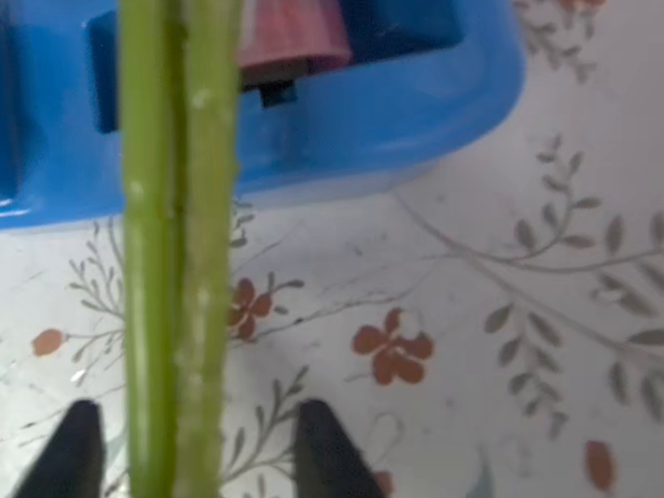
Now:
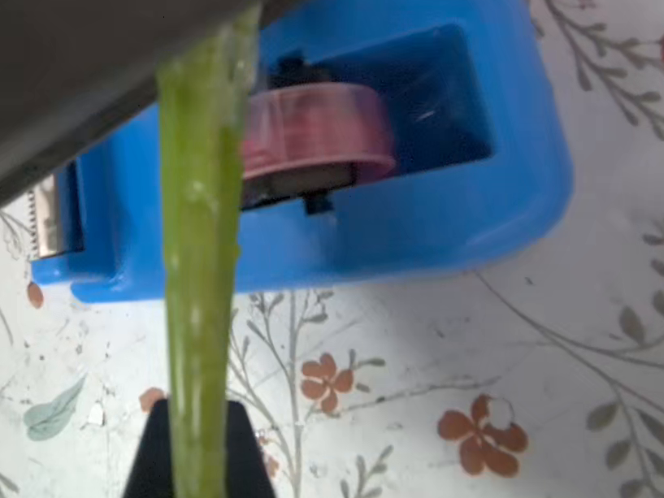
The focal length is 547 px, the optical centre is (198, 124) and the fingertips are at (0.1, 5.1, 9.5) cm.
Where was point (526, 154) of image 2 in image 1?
[486, 45]
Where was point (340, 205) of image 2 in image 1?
[302, 95]
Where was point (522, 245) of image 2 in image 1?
[476, 138]
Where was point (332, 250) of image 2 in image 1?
[283, 147]
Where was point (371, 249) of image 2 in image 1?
[327, 143]
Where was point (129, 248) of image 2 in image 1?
[36, 162]
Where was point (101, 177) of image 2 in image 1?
[3, 79]
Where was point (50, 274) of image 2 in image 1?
out of view
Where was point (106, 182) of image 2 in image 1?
[8, 85]
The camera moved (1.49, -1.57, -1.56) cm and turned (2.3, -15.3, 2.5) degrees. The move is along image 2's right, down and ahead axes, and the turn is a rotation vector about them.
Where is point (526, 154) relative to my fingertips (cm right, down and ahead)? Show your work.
In image 1: (486, 45)
Lens distortion: small
Without the rotation = (486, 45) rotated by (-2.3, 15.3, -2.5) degrees = (702, 35)
Parallax in x = 702 - 526 = 176 px
Pixels from centre = 702 - 198 = 504 px
Depth = (focal length * move right - pixels from centre * move ahead) / parallax = (547 * 1.49 - 504 * (-1.56)) / 176 = (815.03 - (-786.24)) / 176 = 1601.27 / 176 = 9.1 cm
Right of the camera = (x - centre x) * depth / focal length = (526 - 198) * 9.1 / 547 = 5.5 cm
Down from the camera = (y - centre y) * depth / focal length = (154 - 124) * 9.1 / 547 = 0.5 cm
Offset = (right, down, depth) - fingertips = (5.5, 0.5, 9.1) - (0.1, 5.1, 9.5) = (5.4, -4.6, -0.4) cm
Between the fingers? no
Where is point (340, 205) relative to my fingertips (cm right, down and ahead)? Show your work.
In image 1: (302, 95)
Lens distortion: small
Without the rotation = (302, 95) rotated by (-2.3, 15.3, -2.5) degrees = (464, 107)
Parallax in x = 464 - 340 = 124 px
Pixels from centre = 464 - 198 = 266 px
Depth = (focal length * move right - pixels from centre * move ahead) / parallax = (547 * 1.49 - 266 * (-1.56)) / 124 = (815.03 - (-414.96)) / 124 = 1229.99 / 124 = 9.9 cm
Right of the camera = (x - centre x) * depth / focal length = (340 - 198) * 9.9 / 547 = 2.6 cm
Down from the camera = (y - centre y) * depth / focal length = (205 - 124) * 9.9 / 547 = 1.5 cm
Offset = (right, down, depth) - fingertips = (2.6, 1.5, 9.9) - (0.1, 5.1, 9.5) = (2.5, -3.6, 0.4) cm
Between the fingers? no
